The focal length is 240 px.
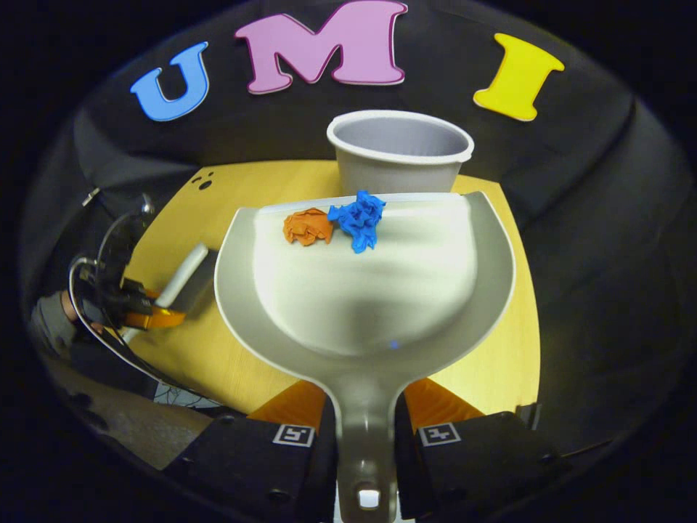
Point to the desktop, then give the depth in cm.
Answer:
(247, 189), 62.8 cm

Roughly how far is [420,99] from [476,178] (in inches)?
13.44

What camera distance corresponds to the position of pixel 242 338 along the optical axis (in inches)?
4.90

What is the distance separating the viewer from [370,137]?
1.332ft

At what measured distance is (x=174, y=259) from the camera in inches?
19.19

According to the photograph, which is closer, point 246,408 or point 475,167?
point 246,408

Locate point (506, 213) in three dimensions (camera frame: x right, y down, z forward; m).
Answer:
(0.417, -0.148, 0.505)

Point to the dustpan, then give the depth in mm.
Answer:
(362, 290), 175 mm

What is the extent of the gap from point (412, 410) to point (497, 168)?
27.87 inches

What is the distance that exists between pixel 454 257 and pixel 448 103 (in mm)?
470

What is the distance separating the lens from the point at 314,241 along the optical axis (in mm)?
198

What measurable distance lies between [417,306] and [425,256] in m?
0.046

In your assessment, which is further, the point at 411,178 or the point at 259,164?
the point at 259,164

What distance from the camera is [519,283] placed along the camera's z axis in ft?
1.284

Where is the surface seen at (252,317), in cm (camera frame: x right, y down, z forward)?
(-7.0, 4.5, 15.4)

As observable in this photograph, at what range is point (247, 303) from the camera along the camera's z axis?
163mm

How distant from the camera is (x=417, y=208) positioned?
0.188m

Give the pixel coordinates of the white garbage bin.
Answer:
(398,148)

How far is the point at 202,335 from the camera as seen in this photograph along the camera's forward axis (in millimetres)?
366

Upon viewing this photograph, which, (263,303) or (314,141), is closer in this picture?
(263,303)
